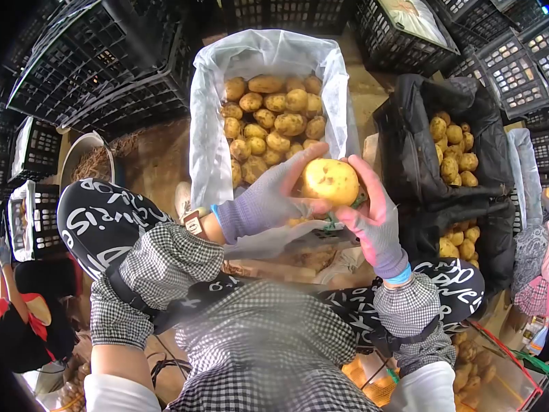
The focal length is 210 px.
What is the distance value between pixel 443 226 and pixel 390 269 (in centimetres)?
28.2

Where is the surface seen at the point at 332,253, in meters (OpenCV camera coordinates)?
(0.186, 0.155, 0.655)

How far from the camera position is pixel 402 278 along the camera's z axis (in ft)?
0.82

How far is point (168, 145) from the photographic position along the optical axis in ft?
2.27

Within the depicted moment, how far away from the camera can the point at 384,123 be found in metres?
0.62

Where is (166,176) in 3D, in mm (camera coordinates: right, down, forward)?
(-398, -109, 701)

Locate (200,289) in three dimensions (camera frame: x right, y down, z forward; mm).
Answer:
(-137, 148, 345)

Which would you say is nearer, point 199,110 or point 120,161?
point 199,110

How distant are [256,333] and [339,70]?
1.877ft

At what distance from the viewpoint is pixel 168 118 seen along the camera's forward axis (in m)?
0.66

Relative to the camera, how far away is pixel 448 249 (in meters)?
0.51

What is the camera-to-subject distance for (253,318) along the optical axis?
12.78 inches

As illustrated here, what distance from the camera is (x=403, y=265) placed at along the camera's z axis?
251mm

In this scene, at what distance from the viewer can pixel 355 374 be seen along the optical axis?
1.705 feet

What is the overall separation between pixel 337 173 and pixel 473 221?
2.687ft

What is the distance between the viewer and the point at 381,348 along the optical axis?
279 mm

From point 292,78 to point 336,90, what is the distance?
18.7 cm

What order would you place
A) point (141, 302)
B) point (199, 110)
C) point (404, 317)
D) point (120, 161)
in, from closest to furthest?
point (141, 302), point (404, 317), point (199, 110), point (120, 161)

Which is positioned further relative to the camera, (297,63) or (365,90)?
(365,90)

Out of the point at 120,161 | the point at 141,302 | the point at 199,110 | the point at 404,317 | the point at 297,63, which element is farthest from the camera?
the point at 120,161

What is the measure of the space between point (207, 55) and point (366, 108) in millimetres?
612

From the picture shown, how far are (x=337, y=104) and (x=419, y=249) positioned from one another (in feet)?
1.28
